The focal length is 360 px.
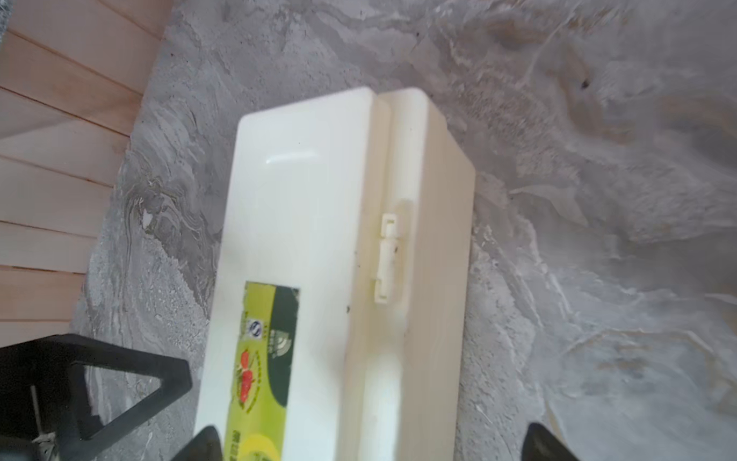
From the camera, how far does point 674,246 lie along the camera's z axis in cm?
14.5

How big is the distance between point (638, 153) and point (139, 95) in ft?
1.694

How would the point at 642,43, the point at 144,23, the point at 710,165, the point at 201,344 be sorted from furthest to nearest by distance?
the point at 144,23
the point at 201,344
the point at 642,43
the point at 710,165

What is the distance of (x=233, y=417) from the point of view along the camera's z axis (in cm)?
14.0

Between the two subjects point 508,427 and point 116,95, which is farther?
point 116,95

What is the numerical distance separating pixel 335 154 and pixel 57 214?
18.33 inches

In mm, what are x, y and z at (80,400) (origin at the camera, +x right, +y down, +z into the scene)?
(-141, 78, 178)

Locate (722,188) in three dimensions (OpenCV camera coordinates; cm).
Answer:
(14.0, -1.5, 14.0)

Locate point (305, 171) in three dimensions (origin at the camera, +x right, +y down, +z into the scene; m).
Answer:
(-0.025, -0.021, 0.142)

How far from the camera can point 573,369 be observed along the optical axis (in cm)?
15.7

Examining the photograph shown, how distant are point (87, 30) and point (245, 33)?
0.208 m

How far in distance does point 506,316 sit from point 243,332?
12.2cm

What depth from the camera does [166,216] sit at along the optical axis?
372 mm

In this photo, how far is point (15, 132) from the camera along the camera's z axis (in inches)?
15.39

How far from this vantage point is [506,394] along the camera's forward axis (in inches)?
6.69

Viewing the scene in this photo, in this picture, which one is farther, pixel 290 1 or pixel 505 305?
pixel 290 1

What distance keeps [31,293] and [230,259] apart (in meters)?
0.445

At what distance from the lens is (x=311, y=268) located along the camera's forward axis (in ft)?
0.433

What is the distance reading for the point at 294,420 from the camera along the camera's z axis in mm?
124

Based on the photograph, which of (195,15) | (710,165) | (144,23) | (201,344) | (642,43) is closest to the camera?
(710,165)

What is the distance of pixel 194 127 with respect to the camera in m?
0.367

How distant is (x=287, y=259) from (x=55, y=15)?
44.3 centimetres

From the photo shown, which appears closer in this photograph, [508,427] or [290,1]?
[508,427]
